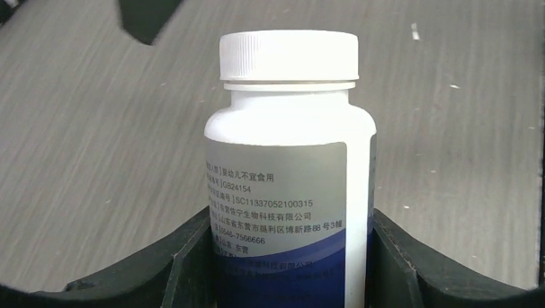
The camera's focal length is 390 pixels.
> What is the distance between the camera and the white bottle at (290,183)? Round it. Tell me briefly.
4 in, roughly.
> What is the distance between the camera and pixel (102,88)? Round it. Tell me briefly.
20 in, roughly.
> What is the distance between the camera and pixel (401,42)? Round it. Tell me briefly.
19 in, roughly.
> What is the distance between the camera and pixel (145,215)? Round it. Tell me briefly.
16 in, roughly.
> What is the distance between the camera and pixel (117,36)? Round it. Tell me briefly.
21 in, roughly.
> What is the distance between the camera and pixel (121,127)? Round it. Tell me briefly.
18 in, roughly.
> From the camera, how far is pixel (299,101)? Round it. Tell me briefly.
The depth is 4 in.
